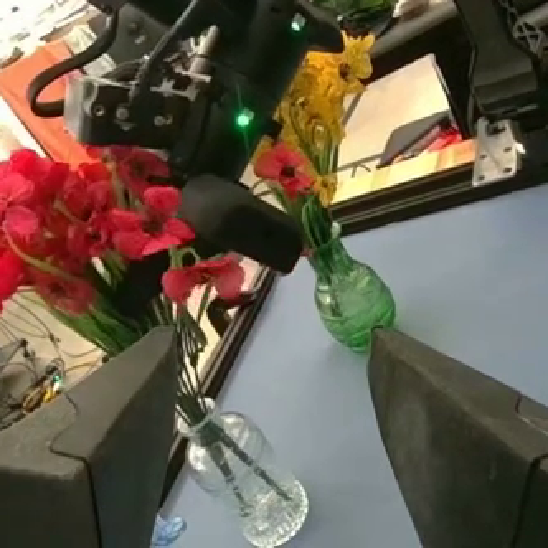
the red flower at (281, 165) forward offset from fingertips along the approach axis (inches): 10.3
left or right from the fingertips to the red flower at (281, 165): right
